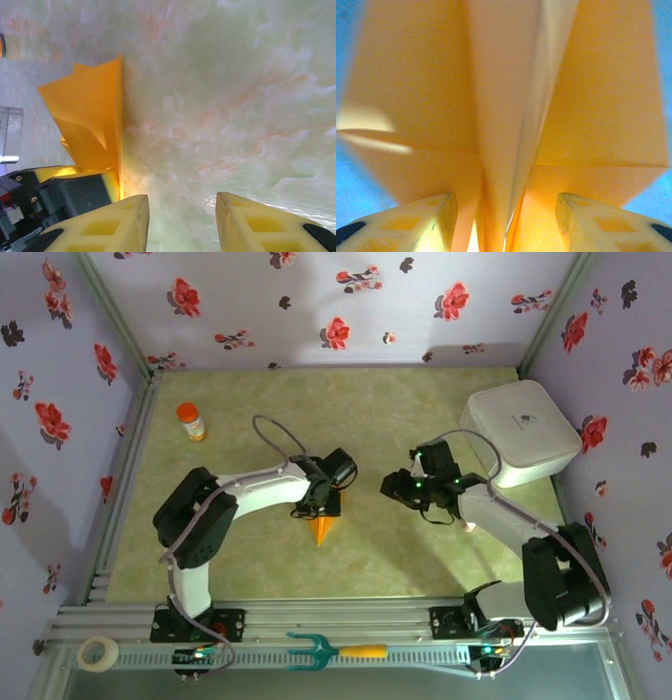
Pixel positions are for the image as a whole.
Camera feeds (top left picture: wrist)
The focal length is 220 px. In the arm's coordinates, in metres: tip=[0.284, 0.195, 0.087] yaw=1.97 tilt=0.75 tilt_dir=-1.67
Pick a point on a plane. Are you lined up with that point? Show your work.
Plane: pixel (89, 120)
Going straight down, the gripper lands at: (250, 161)
Gap right in the picture ≈ -0.166 m
Gap up in the picture ≈ 0.024 m
Picture right, in the arm's axes = (cos(yaw), sin(yaw)) = (cos(1.97), sin(1.97)) = (-0.389, 0.921)
Picture up, in the arm's axes = (-sin(yaw), cos(yaw)) = (-0.921, -0.389)
Move = gap right · picture right + gap up · picture up = -0.166 · (-0.389, 0.921) + 0.024 · (-0.921, -0.389) = (0.042, -0.162) m
New position = tip + move = (0.284, 0.195) + (0.042, -0.162) = (0.326, 0.033) m
Length of the move = √(0.042² + (-0.162)²) = 0.167 m
Lined up (within 0.02 m)? 0.167 ≥ 0.02, so no
